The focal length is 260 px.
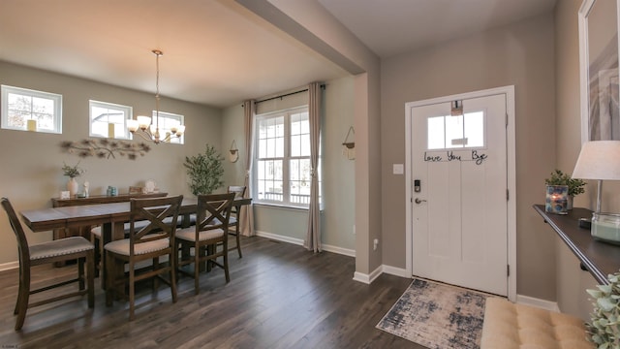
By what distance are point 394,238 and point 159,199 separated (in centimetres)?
260

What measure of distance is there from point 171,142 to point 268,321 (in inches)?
164

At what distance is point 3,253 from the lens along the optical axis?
340 centimetres

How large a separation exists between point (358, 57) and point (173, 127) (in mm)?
2441

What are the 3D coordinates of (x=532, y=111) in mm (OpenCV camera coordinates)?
(2071, -591, 2400)

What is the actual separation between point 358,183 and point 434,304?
55.6 inches

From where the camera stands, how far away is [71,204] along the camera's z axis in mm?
3561

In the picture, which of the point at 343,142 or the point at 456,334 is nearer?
the point at 456,334

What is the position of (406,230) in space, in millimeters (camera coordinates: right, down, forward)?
(1146, 662, 3064)

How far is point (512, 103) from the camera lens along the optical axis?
97.3 inches

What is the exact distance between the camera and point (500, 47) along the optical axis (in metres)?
2.54

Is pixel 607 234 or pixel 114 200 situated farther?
pixel 114 200

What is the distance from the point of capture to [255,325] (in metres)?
2.15

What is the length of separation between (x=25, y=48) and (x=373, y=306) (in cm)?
483

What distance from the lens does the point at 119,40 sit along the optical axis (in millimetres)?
2818

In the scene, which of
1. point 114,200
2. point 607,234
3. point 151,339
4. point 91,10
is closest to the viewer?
point 607,234

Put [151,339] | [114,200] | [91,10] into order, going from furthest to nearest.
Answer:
[114,200] > [91,10] > [151,339]

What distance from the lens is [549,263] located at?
2338mm

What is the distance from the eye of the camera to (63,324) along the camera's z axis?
7.07 ft

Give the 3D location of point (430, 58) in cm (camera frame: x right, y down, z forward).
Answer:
(136, -131, 291)

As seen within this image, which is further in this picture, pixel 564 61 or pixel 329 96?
pixel 329 96

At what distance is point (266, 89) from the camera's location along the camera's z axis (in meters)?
4.57

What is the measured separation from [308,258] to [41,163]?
13.3 feet
